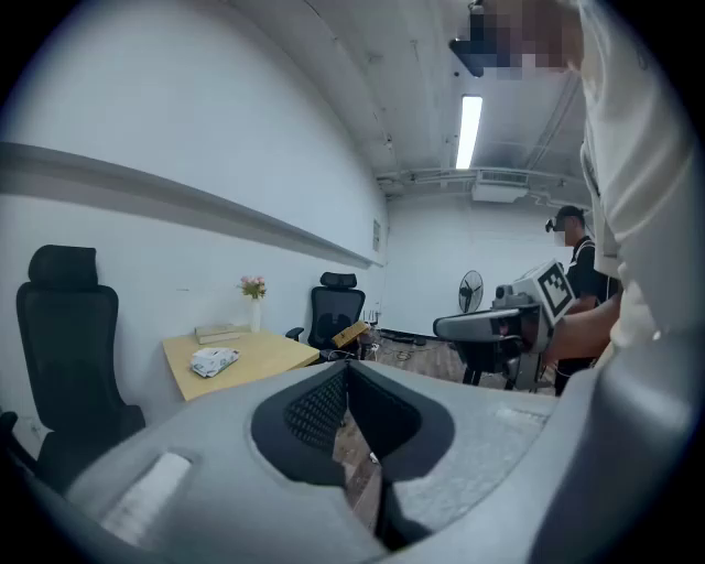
Between the spot at (369, 173) and the spot at (343, 250), which is at greater depth?
spot at (369, 173)
Depth of the spot at (463, 274) from the viewer? [meters] Digits only.
3.07
is the spot at (332, 337) closer than 3.8m to the camera
True or false?
true
